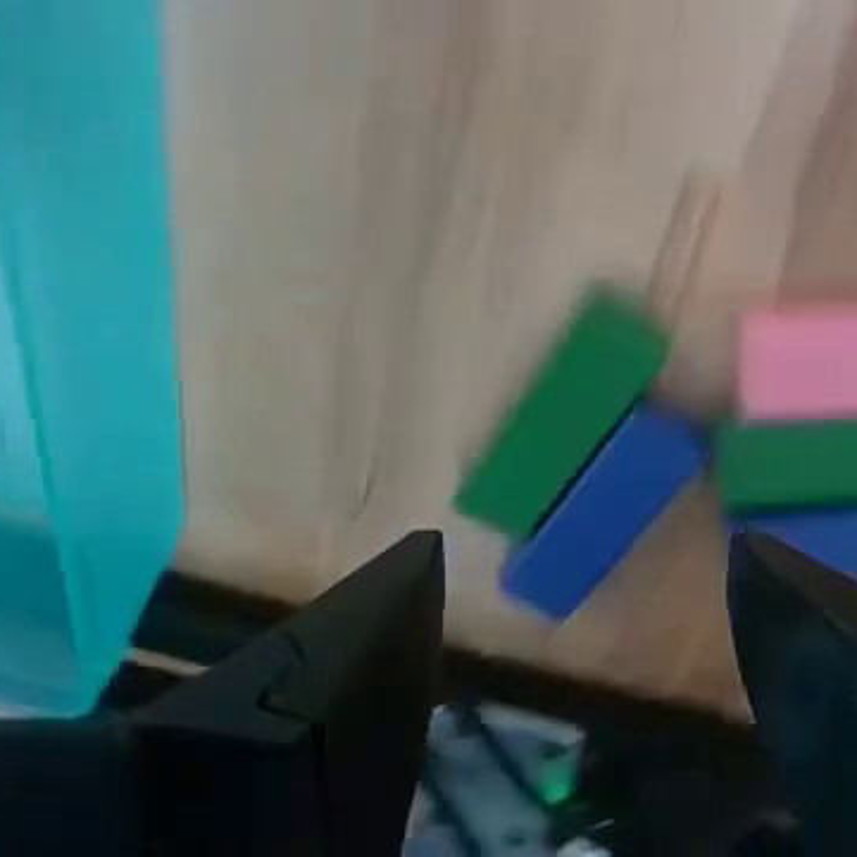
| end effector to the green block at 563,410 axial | 10.2 cm |
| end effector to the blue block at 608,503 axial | 10.1 cm |
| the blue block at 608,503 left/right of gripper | right |
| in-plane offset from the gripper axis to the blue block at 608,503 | 1.3 cm to the right; 3.7 cm down |
